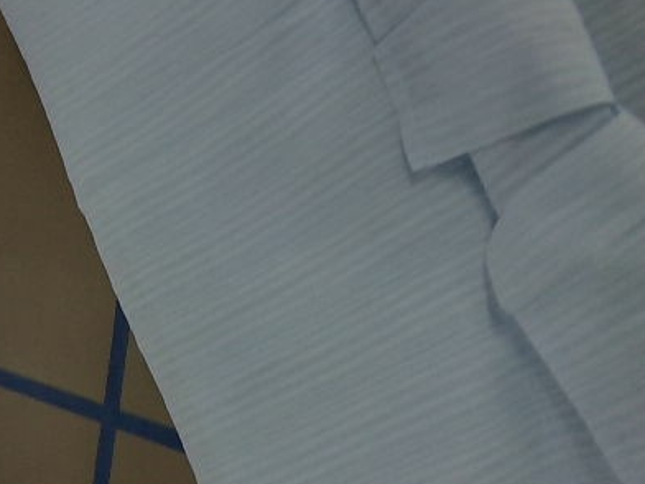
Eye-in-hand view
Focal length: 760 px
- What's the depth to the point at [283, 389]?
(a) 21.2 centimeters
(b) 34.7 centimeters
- b
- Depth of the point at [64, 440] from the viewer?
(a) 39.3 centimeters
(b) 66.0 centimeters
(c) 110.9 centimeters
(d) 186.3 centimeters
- a
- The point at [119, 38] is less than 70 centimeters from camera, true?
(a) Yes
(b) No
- a
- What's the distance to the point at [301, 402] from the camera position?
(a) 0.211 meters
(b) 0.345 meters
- b
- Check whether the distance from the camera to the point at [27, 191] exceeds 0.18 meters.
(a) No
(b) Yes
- b
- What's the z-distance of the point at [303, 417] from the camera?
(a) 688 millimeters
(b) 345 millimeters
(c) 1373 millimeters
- b
